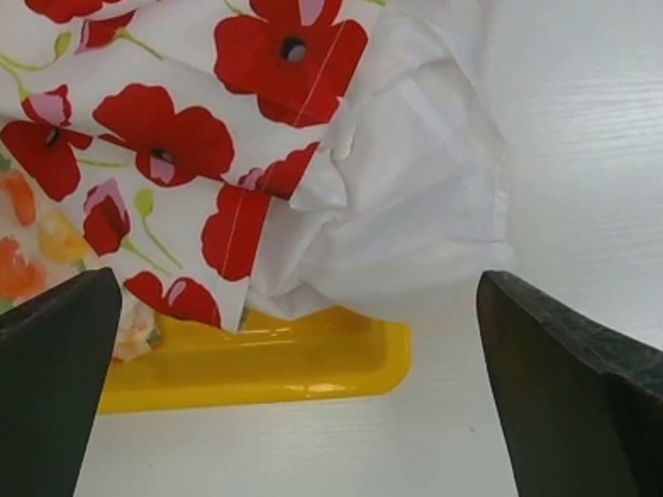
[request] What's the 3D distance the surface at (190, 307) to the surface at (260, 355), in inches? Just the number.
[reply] 2.1
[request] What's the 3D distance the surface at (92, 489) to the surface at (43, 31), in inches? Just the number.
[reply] 10.5
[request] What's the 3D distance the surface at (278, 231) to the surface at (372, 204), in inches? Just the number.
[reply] 1.8
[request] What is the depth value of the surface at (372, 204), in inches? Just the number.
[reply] 11.5
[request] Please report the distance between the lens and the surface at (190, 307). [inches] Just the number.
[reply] 12.7
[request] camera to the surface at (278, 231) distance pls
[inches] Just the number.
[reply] 12.1
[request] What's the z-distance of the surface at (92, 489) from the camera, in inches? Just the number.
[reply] 15.7
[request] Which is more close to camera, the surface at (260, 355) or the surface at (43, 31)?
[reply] surface at (43, 31)
